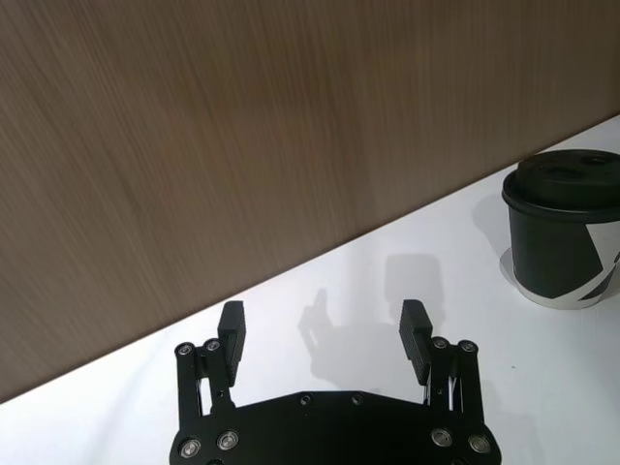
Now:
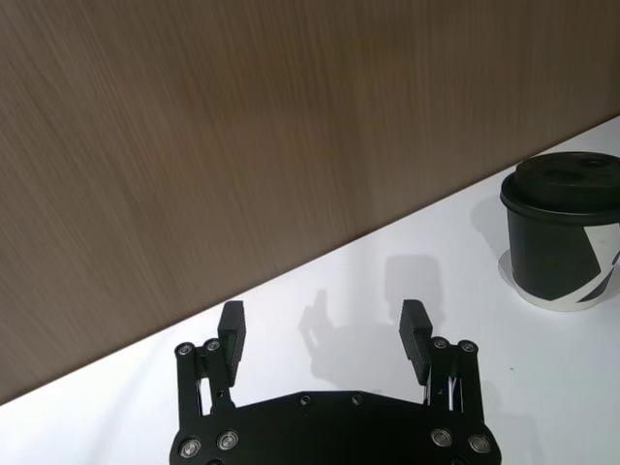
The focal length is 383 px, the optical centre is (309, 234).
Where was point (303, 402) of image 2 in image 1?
on the gripper
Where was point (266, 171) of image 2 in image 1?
[267, 170]
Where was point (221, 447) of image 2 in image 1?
on the gripper
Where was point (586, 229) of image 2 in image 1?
[588, 226]
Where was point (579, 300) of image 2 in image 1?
[581, 298]
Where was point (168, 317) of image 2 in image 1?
[168, 315]
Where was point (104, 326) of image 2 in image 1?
[104, 325]
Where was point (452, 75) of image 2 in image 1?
[454, 73]
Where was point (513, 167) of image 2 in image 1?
[515, 165]
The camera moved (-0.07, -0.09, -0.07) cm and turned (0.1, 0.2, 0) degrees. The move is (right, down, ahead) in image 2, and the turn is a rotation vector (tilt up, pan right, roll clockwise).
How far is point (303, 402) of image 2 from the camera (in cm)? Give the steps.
In image 1: it moves with the camera, so can't triangulate
Depth ≈ 11.9 cm
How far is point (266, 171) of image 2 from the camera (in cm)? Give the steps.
In image 1: (267, 170)
Lens distortion: small
Corrected for the turn = (267, 170) rotated by (-0.1, -0.2, 0) degrees = (266, 171)
Shift in x = 266 - 266 = 0 px, too small to triangulate
Depth ≈ 36.8 cm
